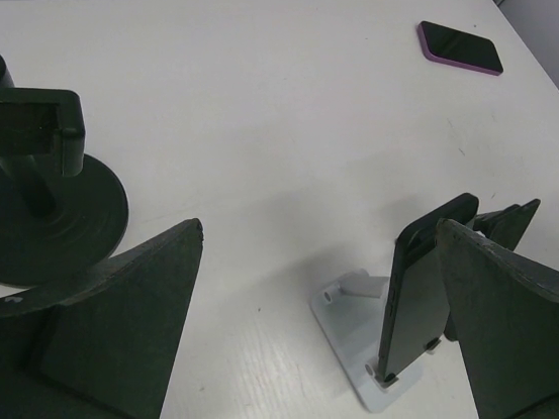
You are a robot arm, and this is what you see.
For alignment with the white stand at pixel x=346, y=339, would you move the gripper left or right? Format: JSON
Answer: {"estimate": "right"}
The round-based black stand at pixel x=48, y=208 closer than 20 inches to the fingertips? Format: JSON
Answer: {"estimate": true}
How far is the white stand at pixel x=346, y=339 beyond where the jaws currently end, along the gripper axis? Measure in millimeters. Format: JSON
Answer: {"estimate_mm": 31}
